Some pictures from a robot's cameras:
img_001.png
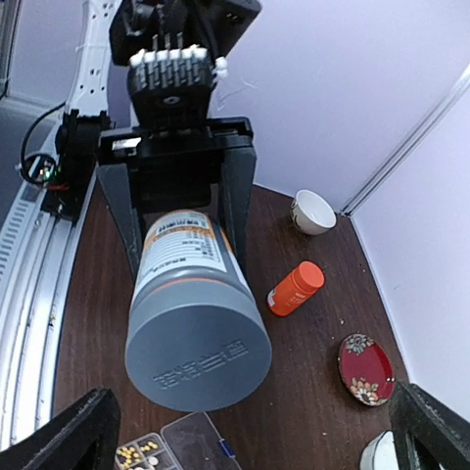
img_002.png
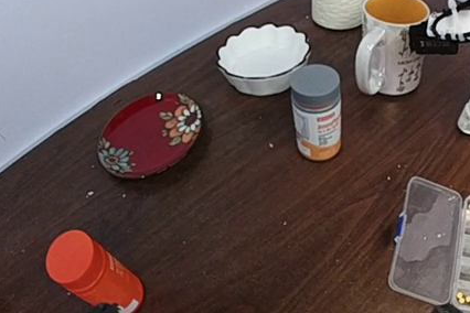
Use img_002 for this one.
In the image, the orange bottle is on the left.
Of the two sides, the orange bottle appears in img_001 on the right.
